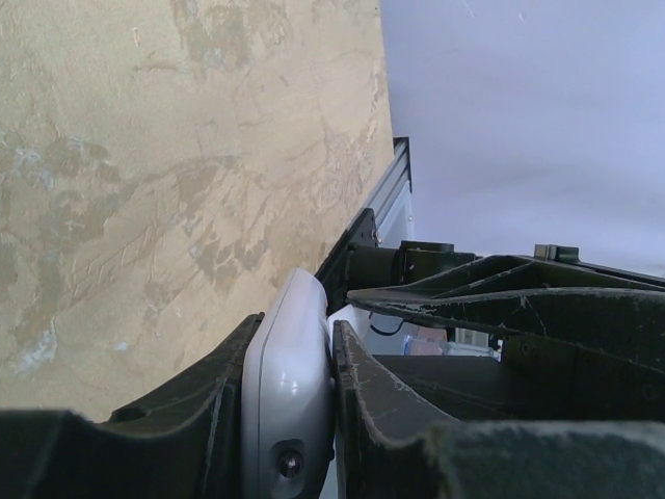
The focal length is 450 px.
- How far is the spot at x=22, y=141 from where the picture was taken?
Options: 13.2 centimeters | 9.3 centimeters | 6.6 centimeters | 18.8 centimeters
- 18.8 centimeters
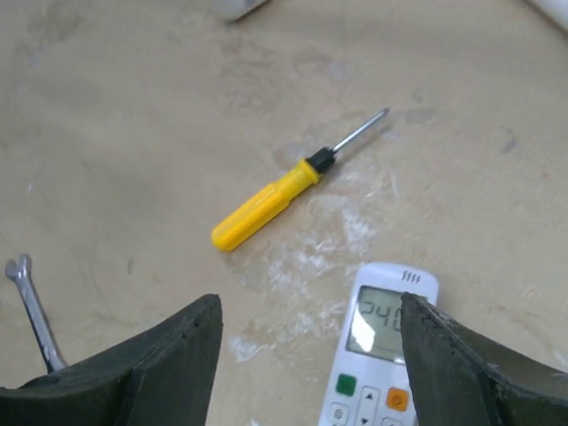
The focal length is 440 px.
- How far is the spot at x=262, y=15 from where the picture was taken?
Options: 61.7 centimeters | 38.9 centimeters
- 38.9 centimeters
